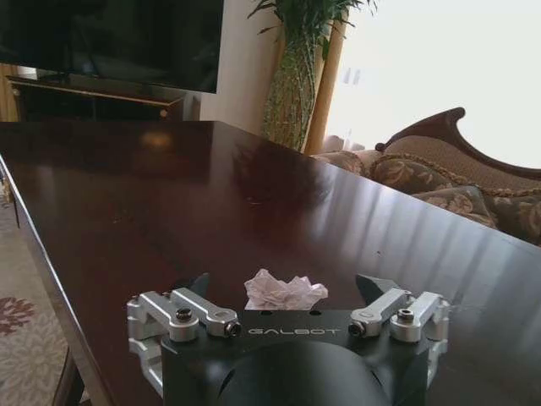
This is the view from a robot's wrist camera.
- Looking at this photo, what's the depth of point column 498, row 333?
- About 9.3 inches
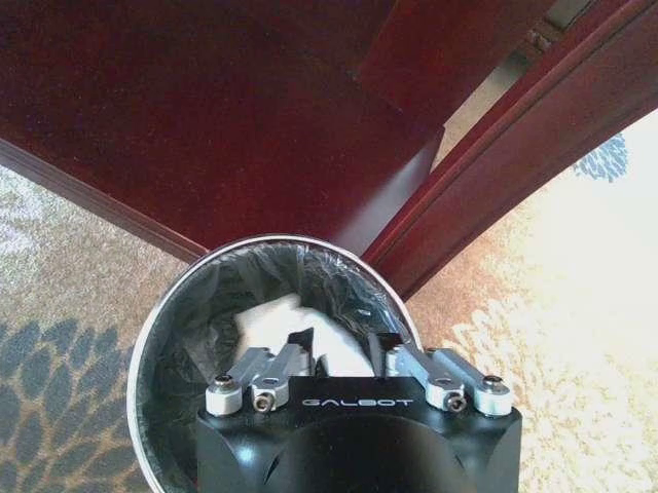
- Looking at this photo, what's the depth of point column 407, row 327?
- About 14.2 inches
